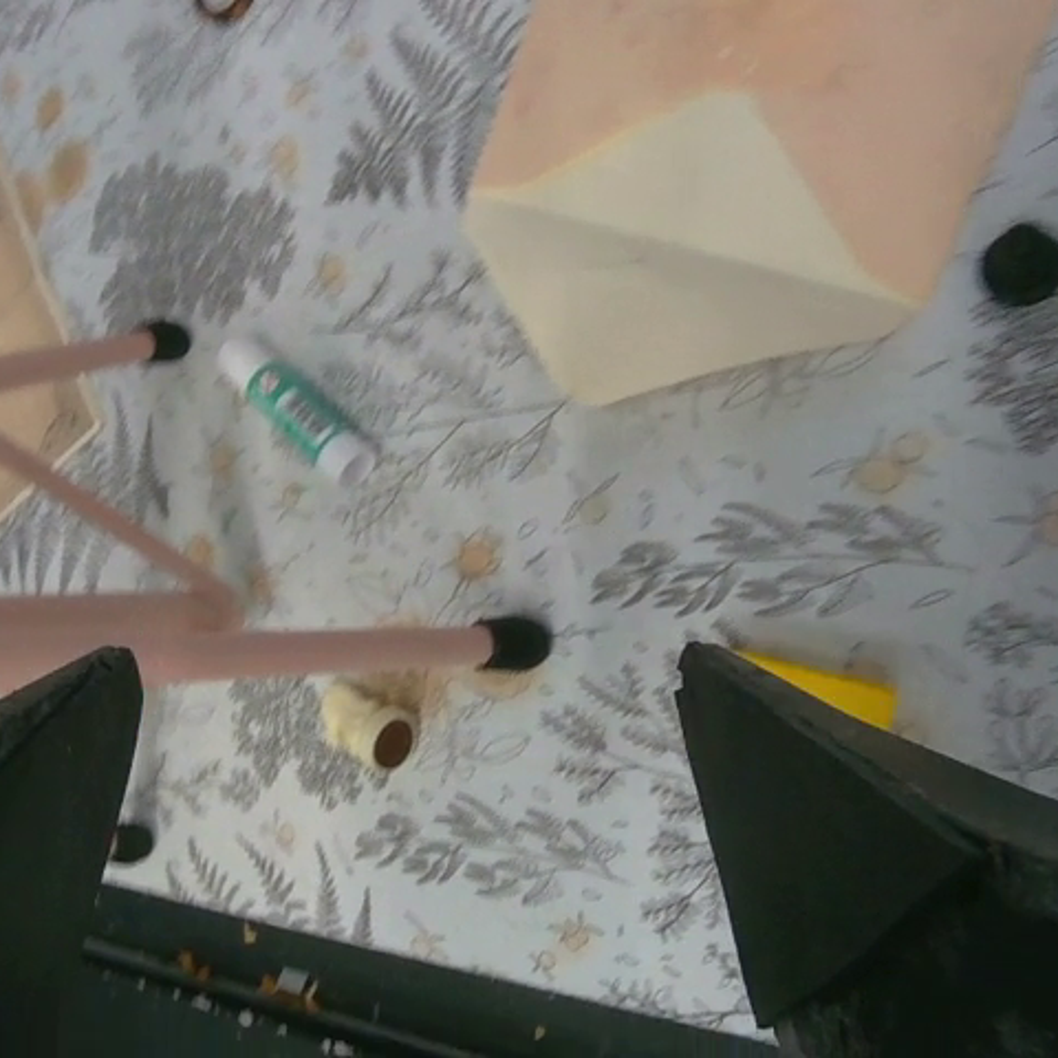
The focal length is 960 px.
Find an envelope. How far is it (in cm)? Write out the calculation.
Location: (737, 153)
Edge pixels: (468, 201), (966, 201)
Size in the image = 966 - 468 = 498 px
Real size: about 16.1 cm
Distance from the camera = focal length * real size / size in the image = 960 * 16.1 / 498 = 31.0 cm
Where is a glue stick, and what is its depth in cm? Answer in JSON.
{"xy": [270, 384], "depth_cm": 37.9}
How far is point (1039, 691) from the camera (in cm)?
25.7
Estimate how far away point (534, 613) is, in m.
0.34
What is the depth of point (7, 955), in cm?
10.0
